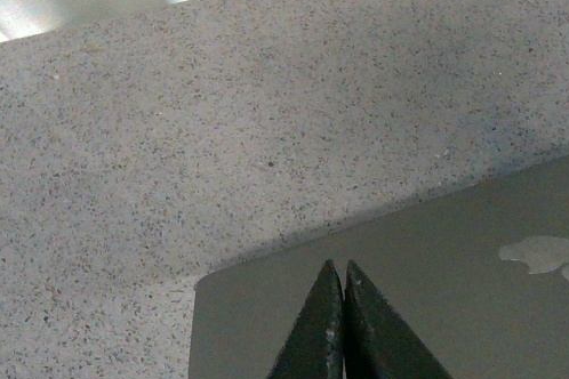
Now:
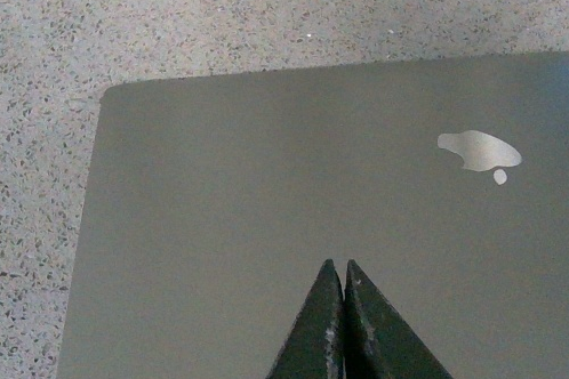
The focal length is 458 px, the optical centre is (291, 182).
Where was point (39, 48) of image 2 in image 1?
[136, 249]
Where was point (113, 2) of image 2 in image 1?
[187, 190]
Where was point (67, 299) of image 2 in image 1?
out of view
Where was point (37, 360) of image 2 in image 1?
out of view
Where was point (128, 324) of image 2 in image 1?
out of view
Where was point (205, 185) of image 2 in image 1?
hidden
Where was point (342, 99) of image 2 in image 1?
[405, 243]
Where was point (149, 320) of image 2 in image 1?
out of view
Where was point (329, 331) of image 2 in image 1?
on the gripper
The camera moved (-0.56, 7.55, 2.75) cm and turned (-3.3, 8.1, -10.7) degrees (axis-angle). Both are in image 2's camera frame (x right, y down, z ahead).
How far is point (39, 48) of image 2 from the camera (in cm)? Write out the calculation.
Same point in image 1: (136, 249)
Lens distortion: small
Corrected for the turn = (136, 249) rotated by (3.3, -8.1, 10.7) degrees = (53, 188)
Disparity in y = 188 - 48 = 140 px
Pixels from centre = 188 - 182 = 6 px
Depth = (focal length × move down - pixels from centre × move ahead) / disparity = (458 × 7.55 - 6 × 2.75) / 140 = (3457.9 - 16.5) / 140 = 3441.4 / 140 = 24.6 cm
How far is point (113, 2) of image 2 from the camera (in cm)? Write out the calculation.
Same point in image 1: (187, 190)
Lens distortion: small
Corrected for the turn = (187, 190) rotated by (3.3, -8.1, 10.7) degrees = (119, 137)
Disparity in y = 137 - 2 = 135 px
Pixels from centre = 137 - 182 = -45 px
Depth = (focal length × move down - pixels from centre × move ahead) / disparity = (458 × 7.55 - (-45) × 2.75) / 135 = (3457.9 - (-123.75)) / 135 = 3581.65 / 135 = 26.5 cm
